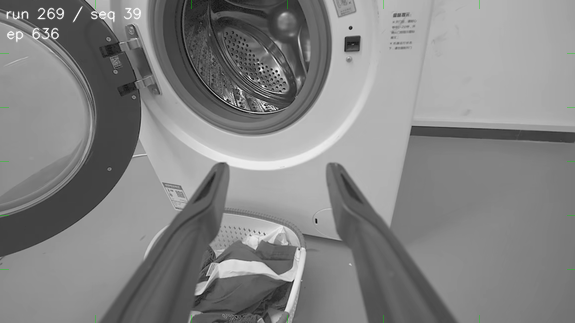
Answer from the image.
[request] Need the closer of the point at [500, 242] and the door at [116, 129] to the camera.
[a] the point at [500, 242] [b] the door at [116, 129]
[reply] b
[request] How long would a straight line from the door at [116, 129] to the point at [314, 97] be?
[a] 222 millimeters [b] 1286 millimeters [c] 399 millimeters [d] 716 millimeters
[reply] c
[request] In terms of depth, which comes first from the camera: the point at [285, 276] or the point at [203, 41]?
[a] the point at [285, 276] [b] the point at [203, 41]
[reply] a
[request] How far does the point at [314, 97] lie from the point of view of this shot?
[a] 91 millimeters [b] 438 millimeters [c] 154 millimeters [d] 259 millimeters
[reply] b
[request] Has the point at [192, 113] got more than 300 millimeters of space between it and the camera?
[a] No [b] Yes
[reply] b
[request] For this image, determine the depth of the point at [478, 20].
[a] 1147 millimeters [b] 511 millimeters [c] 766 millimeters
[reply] c
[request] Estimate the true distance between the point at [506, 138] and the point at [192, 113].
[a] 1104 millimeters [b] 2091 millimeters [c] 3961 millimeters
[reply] a
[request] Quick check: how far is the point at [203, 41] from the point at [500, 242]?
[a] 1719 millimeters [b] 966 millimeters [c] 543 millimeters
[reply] b
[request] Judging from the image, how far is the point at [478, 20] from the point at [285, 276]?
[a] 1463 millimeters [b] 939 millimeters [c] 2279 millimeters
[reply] b
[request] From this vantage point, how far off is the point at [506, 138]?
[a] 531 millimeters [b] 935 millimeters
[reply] b
